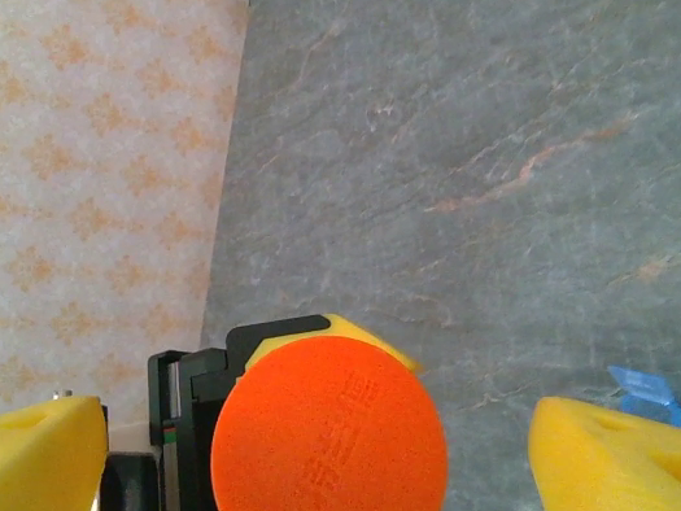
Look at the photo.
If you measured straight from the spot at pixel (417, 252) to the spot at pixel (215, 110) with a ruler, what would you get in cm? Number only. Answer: 46.3
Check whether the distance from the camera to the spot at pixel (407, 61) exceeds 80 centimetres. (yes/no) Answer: no
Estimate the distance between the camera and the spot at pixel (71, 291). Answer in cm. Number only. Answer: 66.5
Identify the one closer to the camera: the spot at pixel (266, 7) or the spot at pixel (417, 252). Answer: spot at pixel (417, 252)
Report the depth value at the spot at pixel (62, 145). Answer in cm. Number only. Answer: 63.3
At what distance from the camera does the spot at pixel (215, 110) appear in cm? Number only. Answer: 77.6
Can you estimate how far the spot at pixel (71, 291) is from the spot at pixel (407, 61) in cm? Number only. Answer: 51.9
